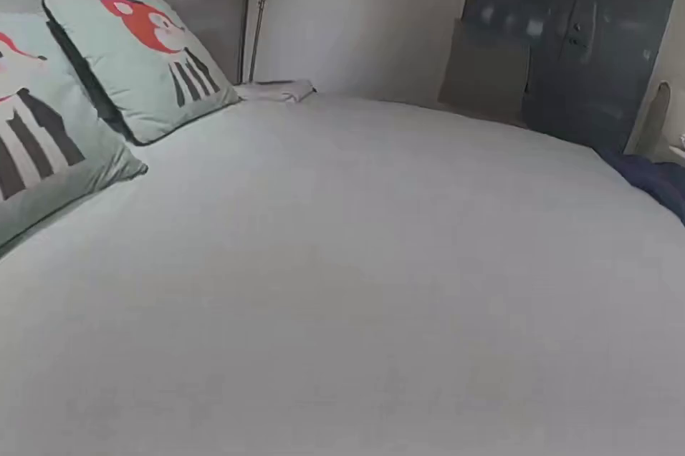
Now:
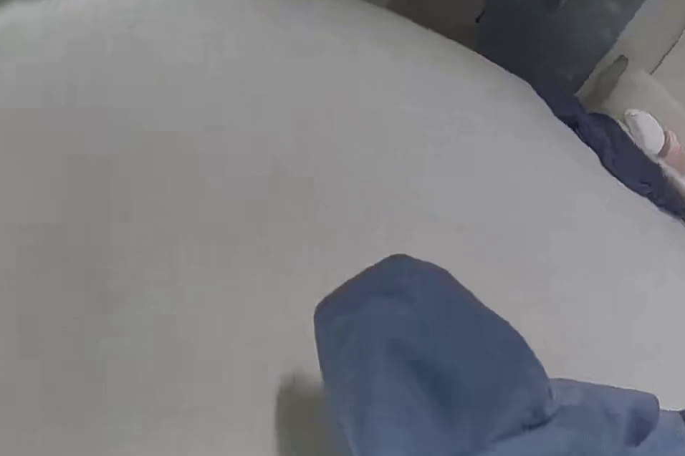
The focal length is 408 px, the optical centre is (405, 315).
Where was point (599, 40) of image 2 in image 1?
[637, 70]
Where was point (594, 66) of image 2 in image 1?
[639, 103]
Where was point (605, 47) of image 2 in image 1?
[645, 79]
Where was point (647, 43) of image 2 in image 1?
[682, 62]
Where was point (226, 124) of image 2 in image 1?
[371, 317]
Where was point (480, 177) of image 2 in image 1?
[587, 303]
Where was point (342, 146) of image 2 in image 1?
[471, 314]
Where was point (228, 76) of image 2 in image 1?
[349, 254]
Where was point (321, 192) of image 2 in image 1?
[471, 374]
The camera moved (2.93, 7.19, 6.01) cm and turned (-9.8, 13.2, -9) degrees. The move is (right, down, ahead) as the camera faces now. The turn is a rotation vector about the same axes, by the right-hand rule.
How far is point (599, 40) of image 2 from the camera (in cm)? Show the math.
In image 1: (637, 70)
Lens distortion: too large to triangulate
Depth ≈ 228.3 cm
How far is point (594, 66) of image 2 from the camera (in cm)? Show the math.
In image 1: (639, 103)
Lens distortion: too large to triangulate
Depth ≈ 244.7 cm
